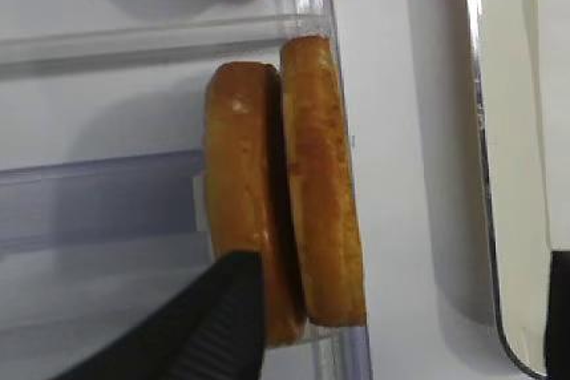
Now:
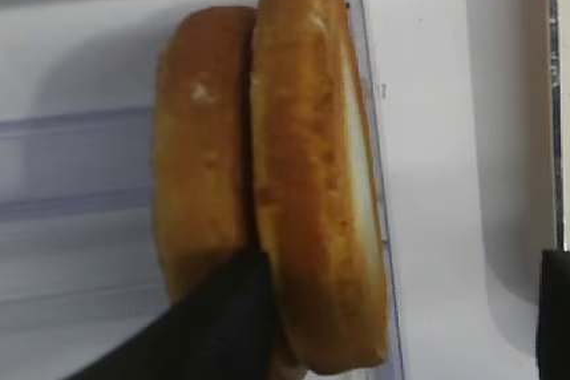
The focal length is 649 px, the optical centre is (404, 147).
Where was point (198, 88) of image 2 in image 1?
[236, 103]
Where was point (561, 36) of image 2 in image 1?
[483, 93]
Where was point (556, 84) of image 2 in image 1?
[482, 128]
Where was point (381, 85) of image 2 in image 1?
[352, 136]
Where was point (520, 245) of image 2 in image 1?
[462, 267]
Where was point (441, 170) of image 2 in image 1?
[398, 204]
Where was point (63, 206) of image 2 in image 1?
[85, 238]
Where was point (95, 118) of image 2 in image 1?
[120, 163]
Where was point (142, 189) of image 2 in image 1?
[154, 222]
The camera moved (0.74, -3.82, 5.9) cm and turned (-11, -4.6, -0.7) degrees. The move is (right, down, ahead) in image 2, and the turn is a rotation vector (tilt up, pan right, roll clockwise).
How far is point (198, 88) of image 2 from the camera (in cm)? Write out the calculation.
In image 1: (236, 103)
Lens distortion: small
With the camera's turn undone = (236, 103) rotated by (11, 4.6, 0.7) degrees = (288, -25)
Disparity in y = -25 - 88 = -113 px
Pixels from centre = -25 - 147 = -172 px
Depth = (focal length * move down - pixels from centre * move ahead) / disparity = (649 * (-3.82) - (-172) * 5.9) / (-113) = (-2479.18 - (-1014.8)) / (-113) = -1464.38 / (-113) = 13.0 cm
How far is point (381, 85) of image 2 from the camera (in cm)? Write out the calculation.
In image 1: (352, 136)
Lens distortion: small
With the camera's turn undone = (352, 136) rotated by (11, 4.6, 0.7) degrees = (405, 9)
Disparity in y = 9 - 85 = -76 px
Pixels from centre = 9 - 147 = -138 px
Depth = (focal length * move down - pixels from centre * move ahead) / disparity = (649 * (-3.82) - (-138) * 5.9) / (-76) = (-2479.18 - (-814.2)) / (-76) = -1664.98 / (-76) = 21.9 cm
